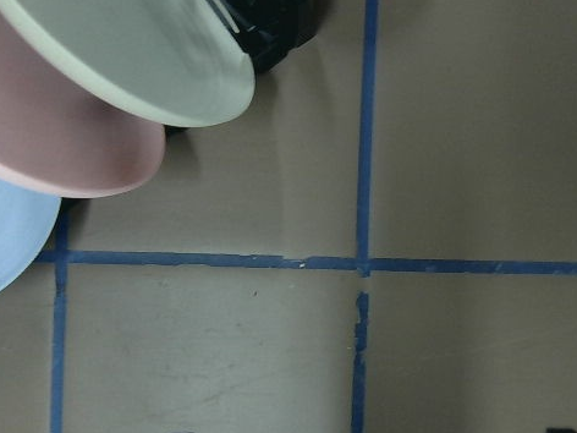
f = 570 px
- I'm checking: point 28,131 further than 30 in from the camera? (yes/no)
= no
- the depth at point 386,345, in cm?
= 45.2
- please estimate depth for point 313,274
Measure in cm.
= 45.5
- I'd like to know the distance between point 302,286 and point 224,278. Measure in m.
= 0.063
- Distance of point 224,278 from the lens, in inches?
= 17.9
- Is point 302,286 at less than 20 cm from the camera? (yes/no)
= no
